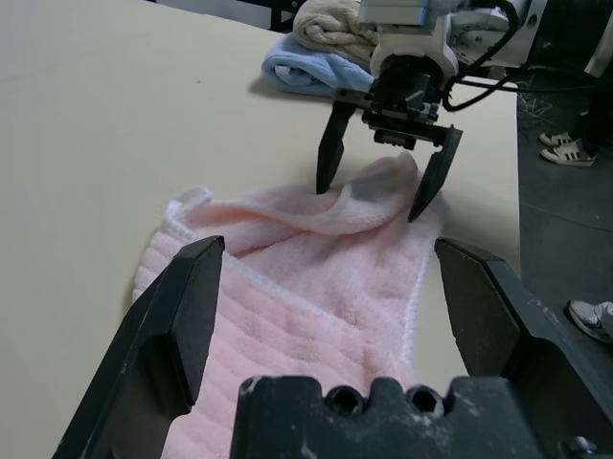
Let me know the depth of the surface at (579, 251). -> 145.2 centimeters.
Q: distance between the surface at (243, 79) and the surface at (579, 251)? -> 151.4 centimeters.
How far is the surface at (438, 359) from me, looking through this camera? -> 23.2 centimeters.
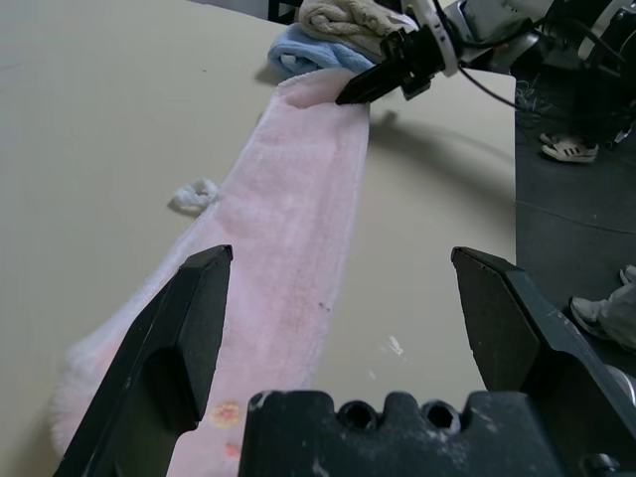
Let me know the depth of the surface at (34, 124). -> 38.2 centimeters.
Q: distance between the surface at (556, 288) and the surface at (575, 168)? -> 94.4 centimeters.
How far is the surface at (575, 168) from me, looking through this camera? -> 196.6 centimeters.
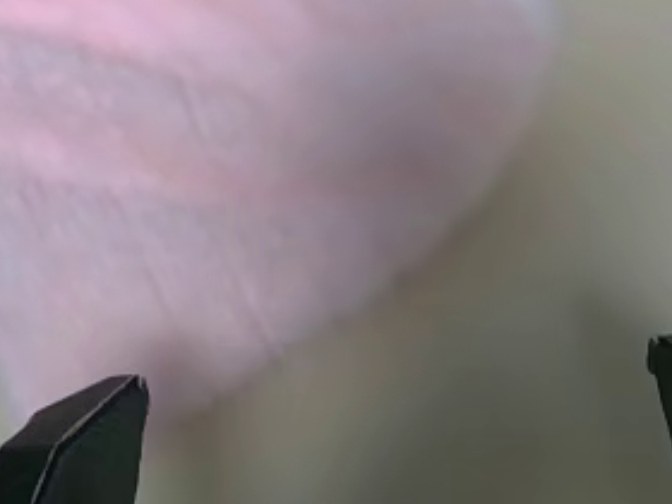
Let me know the depth of the surface at (349, 258). -> 17.1 centimeters.
Q: distance between the surface at (13, 462) and the surface at (109, 481)? -> 1.5 centimeters.
How far is the surface at (13, 462) from me, looking through this camera? -> 9.6 centimeters.
